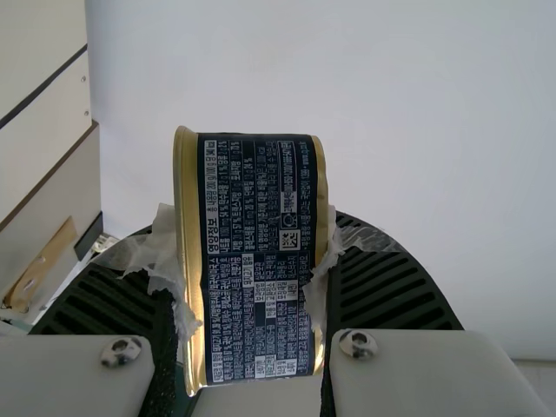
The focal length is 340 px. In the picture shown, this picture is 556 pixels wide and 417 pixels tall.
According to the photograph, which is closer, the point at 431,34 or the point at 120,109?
the point at 431,34

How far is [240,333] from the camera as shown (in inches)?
4.18

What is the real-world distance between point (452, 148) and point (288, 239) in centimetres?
62.8

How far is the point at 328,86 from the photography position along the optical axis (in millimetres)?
613

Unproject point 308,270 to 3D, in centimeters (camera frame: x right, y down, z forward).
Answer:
(1.0, 2.1, 10.5)

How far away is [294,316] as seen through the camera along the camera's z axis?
4.23 inches

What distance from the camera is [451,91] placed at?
1.808 feet

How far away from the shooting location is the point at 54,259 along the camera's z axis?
0.893 metres

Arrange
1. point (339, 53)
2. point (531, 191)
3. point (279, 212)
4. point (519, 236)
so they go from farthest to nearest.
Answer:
point (519, 236)
point (531, 191)
point (339, 53)
point (279, 212)

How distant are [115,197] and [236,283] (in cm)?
109.2

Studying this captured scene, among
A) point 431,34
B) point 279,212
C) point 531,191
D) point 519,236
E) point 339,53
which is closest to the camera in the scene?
point 279,212

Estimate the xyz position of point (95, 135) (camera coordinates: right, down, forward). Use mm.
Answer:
(-467, -172, 862)

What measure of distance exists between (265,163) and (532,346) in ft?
4.312

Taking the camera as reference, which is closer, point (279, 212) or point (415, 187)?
point (279, 212)

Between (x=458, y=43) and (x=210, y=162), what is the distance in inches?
21.03

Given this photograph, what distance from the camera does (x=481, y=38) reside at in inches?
18.85

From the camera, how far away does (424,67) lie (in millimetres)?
533

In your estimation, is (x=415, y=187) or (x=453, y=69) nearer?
(x=453, y=69)

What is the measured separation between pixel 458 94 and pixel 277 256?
0.570 m

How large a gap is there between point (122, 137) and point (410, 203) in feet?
2.391

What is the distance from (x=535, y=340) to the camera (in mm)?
1018

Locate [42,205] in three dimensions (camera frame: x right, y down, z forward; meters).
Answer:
(-0.528, 0.006, 0.751)

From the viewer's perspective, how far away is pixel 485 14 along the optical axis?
1.493 ft
